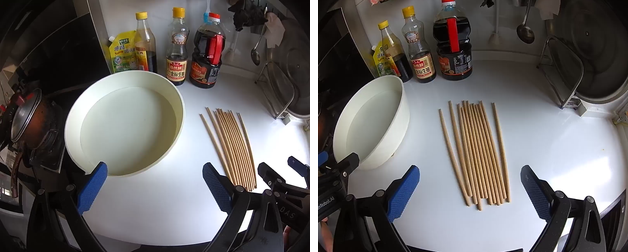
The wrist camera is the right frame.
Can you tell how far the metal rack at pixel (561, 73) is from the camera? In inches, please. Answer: 12.0
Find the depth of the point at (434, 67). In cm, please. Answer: 35.9
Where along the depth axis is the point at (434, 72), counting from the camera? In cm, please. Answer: 37.3
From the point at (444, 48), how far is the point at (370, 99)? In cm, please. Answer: 30.9
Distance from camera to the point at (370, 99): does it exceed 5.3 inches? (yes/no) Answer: Yes
